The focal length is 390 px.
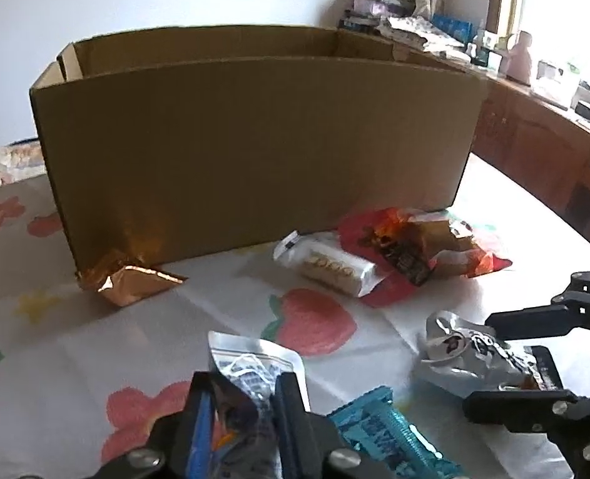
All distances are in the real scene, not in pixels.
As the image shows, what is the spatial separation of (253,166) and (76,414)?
15.8cm

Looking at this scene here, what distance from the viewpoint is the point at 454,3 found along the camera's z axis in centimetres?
162.0

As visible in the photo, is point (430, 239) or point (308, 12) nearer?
point (430, 239)

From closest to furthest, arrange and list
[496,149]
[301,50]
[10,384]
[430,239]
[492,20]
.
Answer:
[10,384] → [430,239] → [301,50] → [496,149] → [492,20]

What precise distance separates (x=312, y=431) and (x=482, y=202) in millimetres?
330

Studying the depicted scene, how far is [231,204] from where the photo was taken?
222 millimetres

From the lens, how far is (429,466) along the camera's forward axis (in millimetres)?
124

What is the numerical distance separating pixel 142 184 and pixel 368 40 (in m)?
0.302

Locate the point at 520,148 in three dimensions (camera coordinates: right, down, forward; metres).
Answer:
(0.850, -0.361, 1.242)

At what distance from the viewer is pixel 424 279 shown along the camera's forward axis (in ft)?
0.713

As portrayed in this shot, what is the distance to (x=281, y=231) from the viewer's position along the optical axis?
0.829 feet

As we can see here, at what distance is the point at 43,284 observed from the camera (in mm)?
201

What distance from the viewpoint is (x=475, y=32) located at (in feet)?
5.083

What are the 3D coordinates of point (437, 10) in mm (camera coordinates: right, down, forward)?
(772, -1212, 1663)

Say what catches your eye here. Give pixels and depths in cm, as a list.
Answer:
- gold wrapper [129, 284]: 18.6 cm
- open cardboard box [251, 152]: 20.7 cm

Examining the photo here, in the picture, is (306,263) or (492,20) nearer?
(306,263)

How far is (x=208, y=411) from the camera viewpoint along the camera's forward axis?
0.301ft

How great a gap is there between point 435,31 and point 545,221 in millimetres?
1657
